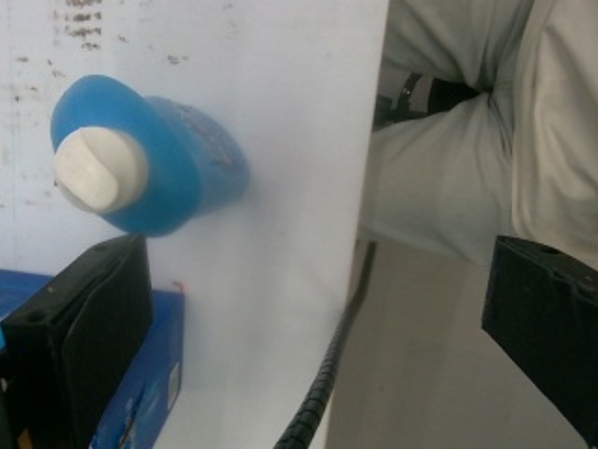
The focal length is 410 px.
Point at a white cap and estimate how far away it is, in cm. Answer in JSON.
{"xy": [99, 159], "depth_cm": 14.4}
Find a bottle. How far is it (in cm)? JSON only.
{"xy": [152, 169], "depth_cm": 16.1}
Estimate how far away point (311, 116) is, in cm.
33.0
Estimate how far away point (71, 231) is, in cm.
35.8
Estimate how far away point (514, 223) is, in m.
0.44
